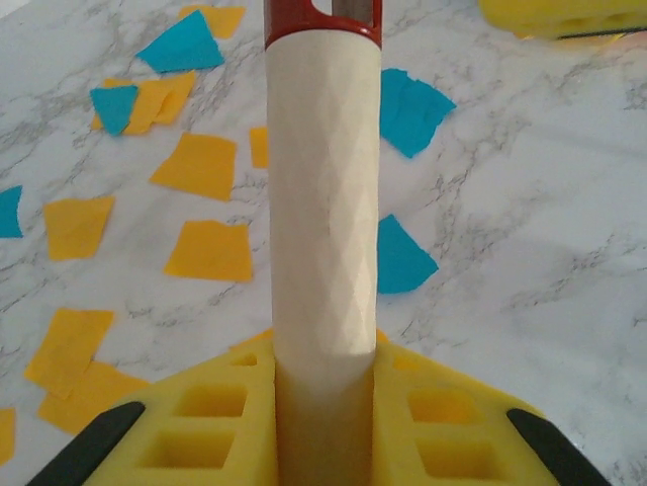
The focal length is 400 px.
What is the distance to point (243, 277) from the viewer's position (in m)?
0.268

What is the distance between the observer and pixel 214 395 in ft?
0.227

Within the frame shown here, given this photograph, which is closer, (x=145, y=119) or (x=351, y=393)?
(x=351, y=393)

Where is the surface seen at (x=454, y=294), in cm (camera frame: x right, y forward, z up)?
(8.8, 26.1, -3.5)

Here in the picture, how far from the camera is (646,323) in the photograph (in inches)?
9.88

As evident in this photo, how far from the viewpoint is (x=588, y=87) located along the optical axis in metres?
0.352

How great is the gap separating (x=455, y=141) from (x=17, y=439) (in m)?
0.356

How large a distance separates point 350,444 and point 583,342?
23.6 centimetres

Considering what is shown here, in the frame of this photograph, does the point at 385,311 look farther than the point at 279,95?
Yes

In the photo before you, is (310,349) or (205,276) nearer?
(310,349)

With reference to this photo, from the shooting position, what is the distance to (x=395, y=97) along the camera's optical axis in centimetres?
34.1

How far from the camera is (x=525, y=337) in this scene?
247 millimetres

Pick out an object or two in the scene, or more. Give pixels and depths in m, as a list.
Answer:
- red cap [324, 20]: 0.067 m
- cream handle [326, 203]: 0.070 m
- paper scraps [207, 164]: 0.313 m

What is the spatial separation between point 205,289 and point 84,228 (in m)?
0.107

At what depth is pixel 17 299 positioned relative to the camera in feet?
0.857

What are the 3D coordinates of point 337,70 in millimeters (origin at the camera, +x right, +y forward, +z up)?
(3, 68, 29)

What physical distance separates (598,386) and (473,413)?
0.228 meters

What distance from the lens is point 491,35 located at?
38.6 centimetres
